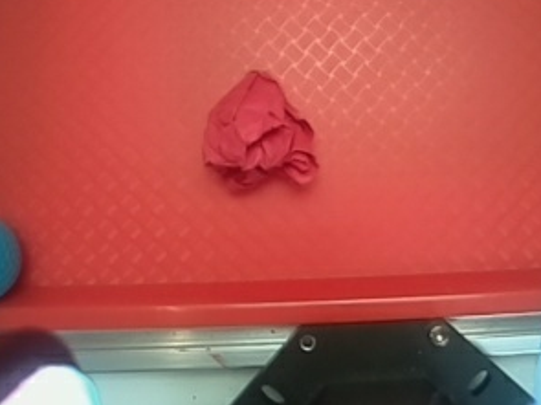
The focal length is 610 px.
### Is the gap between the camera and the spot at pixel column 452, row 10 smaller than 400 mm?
Yes.

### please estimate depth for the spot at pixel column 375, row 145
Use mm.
About 287 mm.

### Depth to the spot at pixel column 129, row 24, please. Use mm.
About 296 mm.

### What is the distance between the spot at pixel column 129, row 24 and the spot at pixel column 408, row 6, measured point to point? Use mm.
About 137 mm.

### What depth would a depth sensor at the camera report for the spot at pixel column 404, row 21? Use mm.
About 286 mm.

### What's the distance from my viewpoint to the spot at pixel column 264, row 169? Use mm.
About 260 mm.

